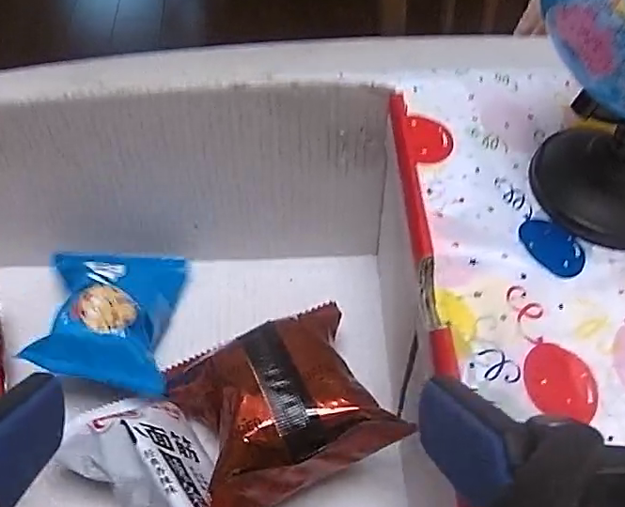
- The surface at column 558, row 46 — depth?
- 322 millimetres
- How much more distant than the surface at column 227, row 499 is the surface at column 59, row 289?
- 113 millimetres
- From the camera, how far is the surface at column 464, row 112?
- 449 millimetres
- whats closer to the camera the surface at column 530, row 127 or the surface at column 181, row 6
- the surface at column 530, row 127
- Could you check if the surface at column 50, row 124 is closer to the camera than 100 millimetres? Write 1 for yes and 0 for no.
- 0
